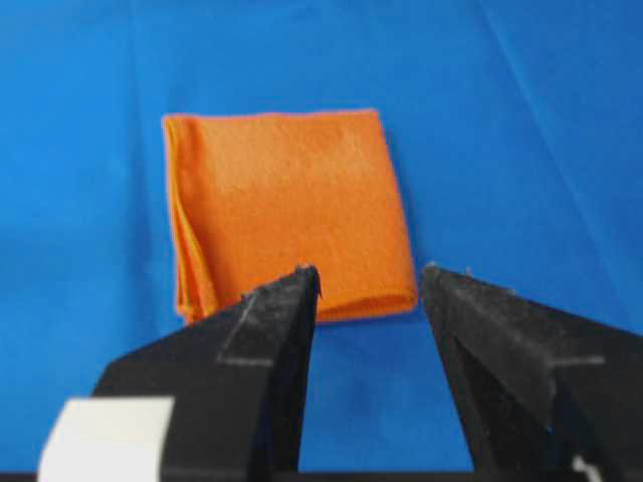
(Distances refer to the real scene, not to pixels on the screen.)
How far would I have to move to get from point (239, 30) to point (431, 459) in a straight line? -> Estimated: 13.9 inches.
depth from camera for point (367, 243) -> 15.3 inches, roughly.
Please report the distance between the lens and point (521, 144). -> Estimated at 17.8 inches.
Quick check: how far is point (521, 144) from point (71, 53)? -> My estimate is 13.4 inches.
how far away is point (224, 171) from the camera in this shot -> 16.6 inches from the camera.
Tell me the distance from the camera to point (71, 53). -> Approximately 19.6 inches.
Need depth of point (126, 87) from the camera. -> Around 18.8 inches.
